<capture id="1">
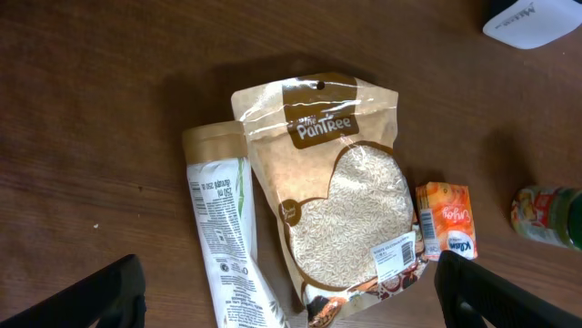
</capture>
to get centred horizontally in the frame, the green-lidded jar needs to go left.
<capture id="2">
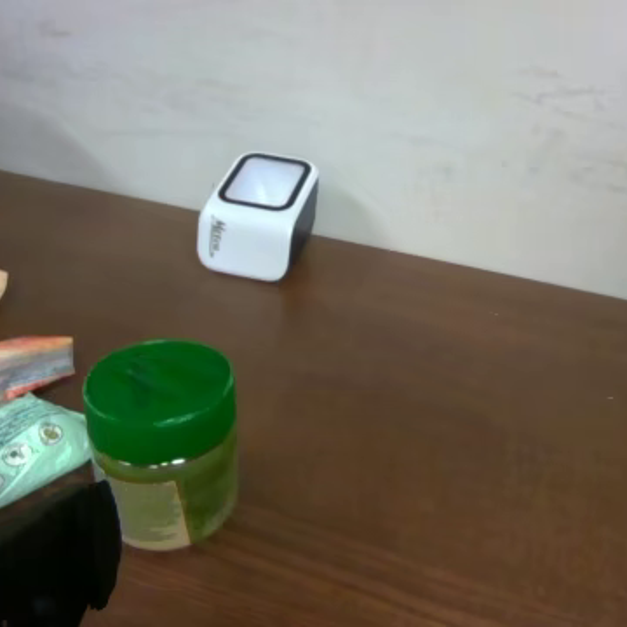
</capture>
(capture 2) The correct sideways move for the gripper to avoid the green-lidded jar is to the right.
